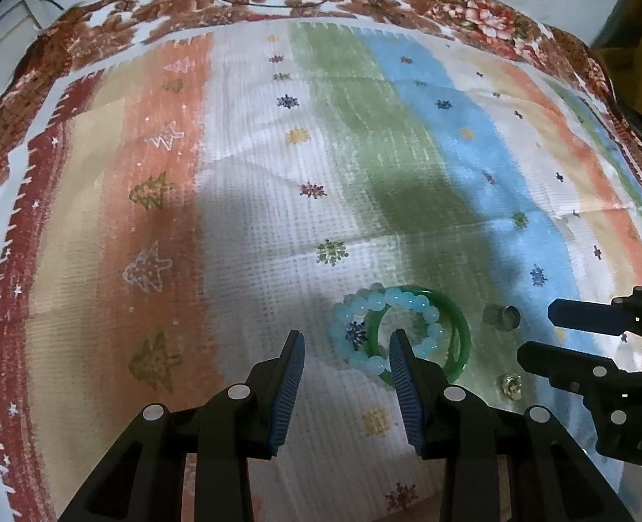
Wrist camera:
Prompt: Camera-to-point at column 377, row 69 range?
Response: approx. 0.318 m

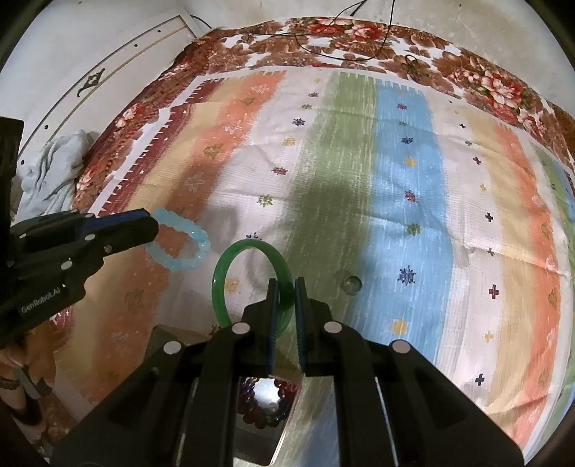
Prompt: Camera-to-point at column 418, row 310 range?
Response: approx. 0.203 m

